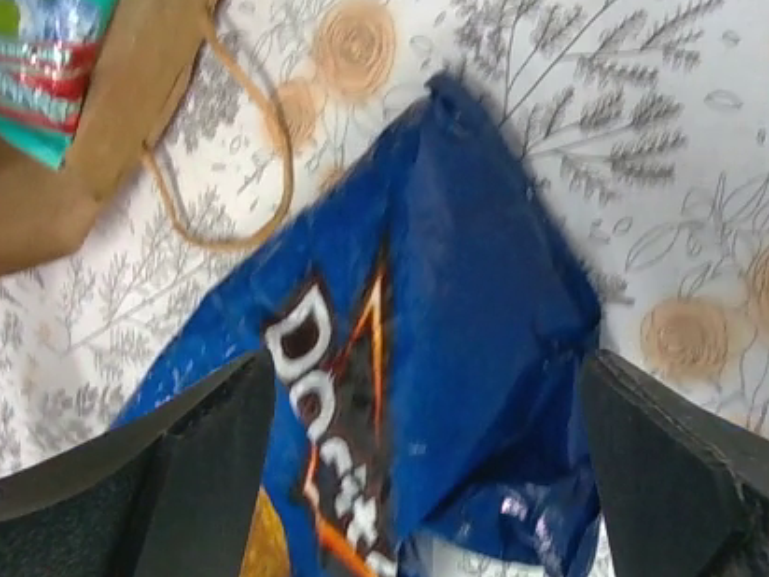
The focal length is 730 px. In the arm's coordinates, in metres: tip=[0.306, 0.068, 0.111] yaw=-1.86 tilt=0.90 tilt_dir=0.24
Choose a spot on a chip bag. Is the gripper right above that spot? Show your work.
Chip bag: pixel (420, 309)
Spot straight below the gripper: (601, 298)
Offset right in the image ~ -0.038 m
Offset up in the image ~ 0.001 m
Image right, in the arm's axes = (cos(yaw), sin(yaw)) = (cos(-1.86), sin(-1.86)) = (-0.285, -0.958)
Image up, in the arm's axes = (-sin(yaw), cos(yaw)) = (0.958, -0.285)
Move = offset right * image right + offset up * image up = -0.038 * (-0.285, -0.958) + 0.001 * (0.958, -0.285) = (0.012, 0.036) m
Target = tip + move = (0.306, 0.068) + (0.012, 0.036) = (0.318, 0.104) m
Distance to move = sqrt(0.012**2 + 0.036**2) = 0.038 m
Lined up (within 0.02 m)? 0.038 >= 0.02, so no
